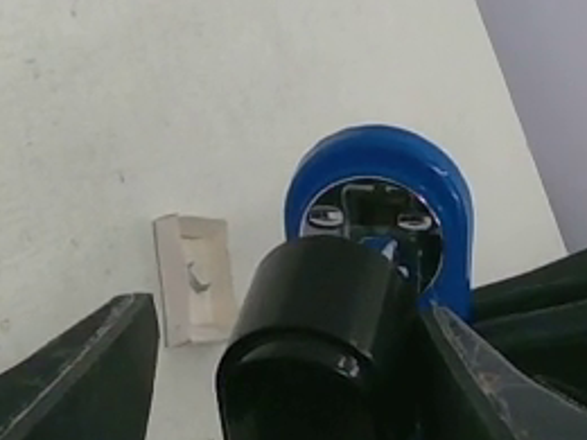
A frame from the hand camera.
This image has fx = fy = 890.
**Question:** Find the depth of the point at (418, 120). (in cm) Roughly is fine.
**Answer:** around 56 cm

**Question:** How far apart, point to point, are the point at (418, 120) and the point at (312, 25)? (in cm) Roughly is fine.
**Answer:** around 11 cm

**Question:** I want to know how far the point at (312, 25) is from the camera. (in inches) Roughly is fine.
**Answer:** around 19 in

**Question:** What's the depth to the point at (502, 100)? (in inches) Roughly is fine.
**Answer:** around 26 in

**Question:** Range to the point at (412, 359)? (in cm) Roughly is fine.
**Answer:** around 13 cm

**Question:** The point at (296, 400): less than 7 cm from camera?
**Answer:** no

